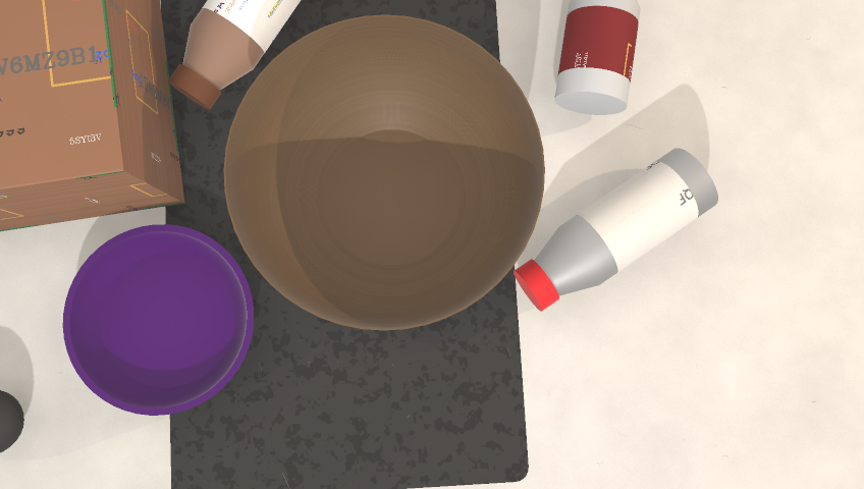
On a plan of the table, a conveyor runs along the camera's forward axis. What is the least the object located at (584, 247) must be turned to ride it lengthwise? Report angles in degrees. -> about 51 degrees
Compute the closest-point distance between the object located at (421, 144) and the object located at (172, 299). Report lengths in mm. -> about 31 millimeters
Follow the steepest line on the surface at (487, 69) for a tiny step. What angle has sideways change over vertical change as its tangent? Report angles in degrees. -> about 5 degrees
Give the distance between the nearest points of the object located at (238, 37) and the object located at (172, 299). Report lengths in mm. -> about 75 millimeters
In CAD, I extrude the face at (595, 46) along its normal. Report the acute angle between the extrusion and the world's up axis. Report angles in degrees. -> about 14 degrees
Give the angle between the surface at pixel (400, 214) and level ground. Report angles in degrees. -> about 0 degrees
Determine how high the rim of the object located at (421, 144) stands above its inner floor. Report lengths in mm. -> about 86 millimeters
